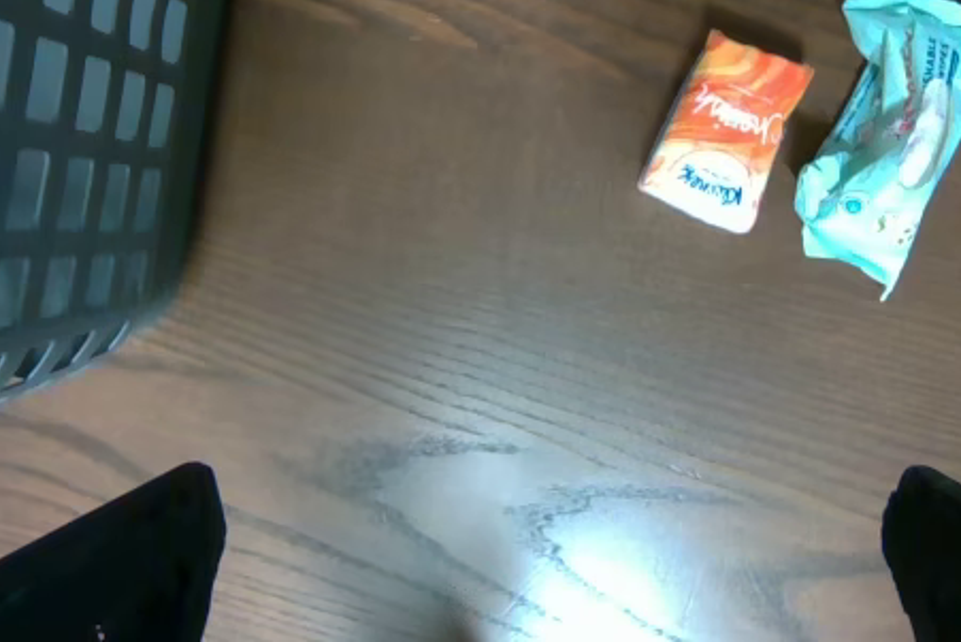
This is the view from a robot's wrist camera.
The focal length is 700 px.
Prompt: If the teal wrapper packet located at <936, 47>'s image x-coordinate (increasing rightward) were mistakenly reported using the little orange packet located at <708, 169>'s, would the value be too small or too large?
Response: Too small

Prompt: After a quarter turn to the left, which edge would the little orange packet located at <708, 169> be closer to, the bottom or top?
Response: Top

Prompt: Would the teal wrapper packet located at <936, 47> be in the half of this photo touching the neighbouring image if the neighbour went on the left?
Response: No

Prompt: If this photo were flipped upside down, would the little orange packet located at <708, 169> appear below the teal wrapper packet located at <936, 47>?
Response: No

